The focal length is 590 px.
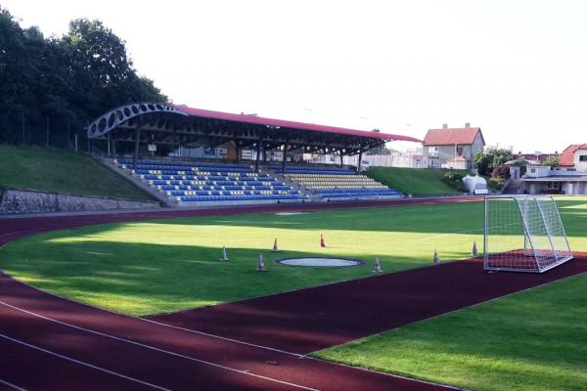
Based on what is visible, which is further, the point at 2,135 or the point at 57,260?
the point at 2,135

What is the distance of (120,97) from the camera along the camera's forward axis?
63781 mm

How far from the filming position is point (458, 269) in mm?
17828

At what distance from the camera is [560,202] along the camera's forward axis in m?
60.7

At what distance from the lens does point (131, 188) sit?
48438 millimetres

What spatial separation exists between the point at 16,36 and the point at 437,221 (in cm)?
4179

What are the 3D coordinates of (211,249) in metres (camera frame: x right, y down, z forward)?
(-3.04, 2.02, 21.98)

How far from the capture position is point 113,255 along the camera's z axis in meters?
20.0

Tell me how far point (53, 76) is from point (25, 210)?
2381cm

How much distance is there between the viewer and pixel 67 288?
46.5 ft

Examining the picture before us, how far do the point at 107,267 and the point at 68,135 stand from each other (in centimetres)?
4138

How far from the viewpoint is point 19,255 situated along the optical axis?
20.2 m

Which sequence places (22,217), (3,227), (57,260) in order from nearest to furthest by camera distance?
1. (57,260)
2. (3,227)
3. (22,217)

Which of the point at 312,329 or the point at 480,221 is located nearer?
the point at 312,329

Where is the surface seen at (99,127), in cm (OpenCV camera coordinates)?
(-1659, -581, 5050)

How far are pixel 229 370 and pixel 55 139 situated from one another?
5142cm

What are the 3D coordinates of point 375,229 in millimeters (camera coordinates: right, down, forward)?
(4328, 1788, 31328)

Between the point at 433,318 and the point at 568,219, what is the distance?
101 ft

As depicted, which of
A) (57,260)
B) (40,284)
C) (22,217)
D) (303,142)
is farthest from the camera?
(303,142)

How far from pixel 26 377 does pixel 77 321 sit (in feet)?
10.2

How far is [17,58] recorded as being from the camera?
2152 inches

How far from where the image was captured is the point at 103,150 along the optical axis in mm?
58906

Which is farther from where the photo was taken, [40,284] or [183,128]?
[183,128]
